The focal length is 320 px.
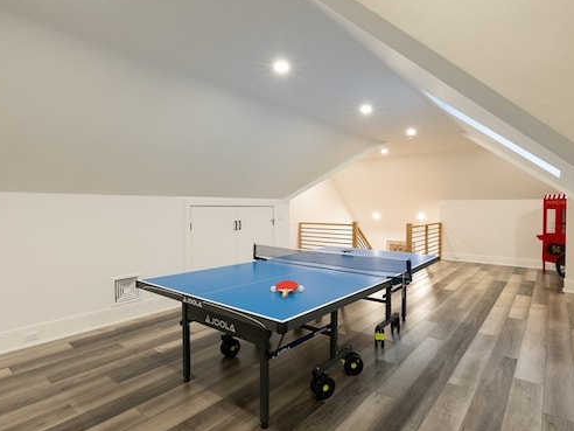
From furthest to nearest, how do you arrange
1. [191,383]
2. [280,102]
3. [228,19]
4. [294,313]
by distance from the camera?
[280,102], [191,383], [228,19], [294,313]

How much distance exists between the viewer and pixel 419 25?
1152 mm

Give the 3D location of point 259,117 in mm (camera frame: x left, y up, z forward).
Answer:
(317, 1188, 3943)

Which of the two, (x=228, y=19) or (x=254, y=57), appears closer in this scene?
(x=228, y=19)

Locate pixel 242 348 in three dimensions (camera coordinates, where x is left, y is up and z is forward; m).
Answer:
(0.42, -1.29, 3.15)

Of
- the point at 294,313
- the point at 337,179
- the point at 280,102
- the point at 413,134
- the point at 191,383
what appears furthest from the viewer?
the point at 337,179

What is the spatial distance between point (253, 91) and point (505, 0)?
2703 mm

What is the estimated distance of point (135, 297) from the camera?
4.07 m

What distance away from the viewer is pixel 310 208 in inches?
336

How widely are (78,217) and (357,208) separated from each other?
7584mm

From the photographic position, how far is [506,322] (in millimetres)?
3578

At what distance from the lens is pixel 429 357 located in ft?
9.22

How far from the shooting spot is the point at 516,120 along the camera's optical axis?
1.35 m

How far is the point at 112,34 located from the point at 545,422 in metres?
3.83

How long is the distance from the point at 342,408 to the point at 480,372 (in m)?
1.27

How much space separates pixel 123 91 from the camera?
2.86 metres

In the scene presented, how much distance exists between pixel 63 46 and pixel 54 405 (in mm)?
2479

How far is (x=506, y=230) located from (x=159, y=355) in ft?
24.0

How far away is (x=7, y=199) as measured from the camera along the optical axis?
126 inches

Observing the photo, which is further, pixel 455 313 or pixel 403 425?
pixel 455 313

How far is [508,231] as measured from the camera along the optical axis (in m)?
6.92

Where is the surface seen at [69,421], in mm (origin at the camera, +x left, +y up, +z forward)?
(1374, -1307, 2149)

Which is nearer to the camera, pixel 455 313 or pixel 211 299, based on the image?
pixel 211 299
